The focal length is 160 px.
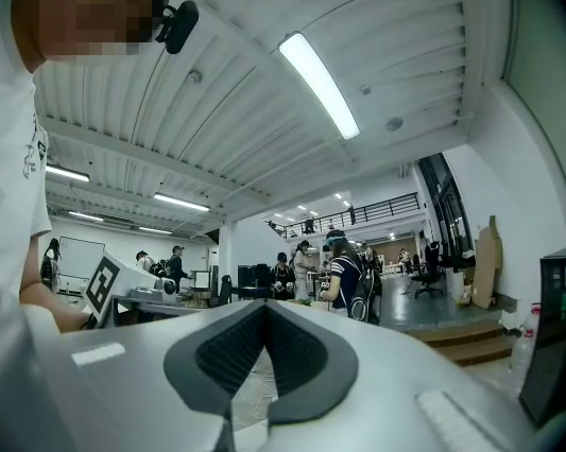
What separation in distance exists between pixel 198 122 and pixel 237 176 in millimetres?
1331

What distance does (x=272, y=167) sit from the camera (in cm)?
265.1

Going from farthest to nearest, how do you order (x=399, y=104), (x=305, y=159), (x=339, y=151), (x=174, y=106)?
1. (x=305, y=159)
2. (x=339, y=151)
3. (x=399, y=104)
4. (x=174, y=106)

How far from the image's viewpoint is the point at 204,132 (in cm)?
171.9

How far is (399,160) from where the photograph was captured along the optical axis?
216.8cm

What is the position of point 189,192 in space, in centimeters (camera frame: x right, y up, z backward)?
(-210.6, 75.4, -322.4)

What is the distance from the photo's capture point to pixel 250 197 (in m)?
3.365

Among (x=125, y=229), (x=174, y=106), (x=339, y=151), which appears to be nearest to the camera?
(x=174, y=106)

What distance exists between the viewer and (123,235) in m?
3.778

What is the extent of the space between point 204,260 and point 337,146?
18.824 feet

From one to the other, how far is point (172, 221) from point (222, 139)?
402.4 cm

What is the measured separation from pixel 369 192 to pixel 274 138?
7.198m

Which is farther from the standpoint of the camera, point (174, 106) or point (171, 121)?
point (171, 121)

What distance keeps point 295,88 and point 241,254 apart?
14.599 feet

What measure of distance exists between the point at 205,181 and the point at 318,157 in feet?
6.427

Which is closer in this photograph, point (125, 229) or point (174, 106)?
point (174, 106)

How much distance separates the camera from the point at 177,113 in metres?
1.356

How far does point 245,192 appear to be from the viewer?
327.2cm

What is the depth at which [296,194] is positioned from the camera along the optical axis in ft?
10.642

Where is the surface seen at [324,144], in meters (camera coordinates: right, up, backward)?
(0.535, 1.019, -1.868)

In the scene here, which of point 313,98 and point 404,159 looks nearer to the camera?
point 313,98

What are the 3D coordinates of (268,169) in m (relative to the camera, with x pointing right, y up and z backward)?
(-0.253, 0.997, -2.694)

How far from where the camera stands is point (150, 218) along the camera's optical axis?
4.095 metres
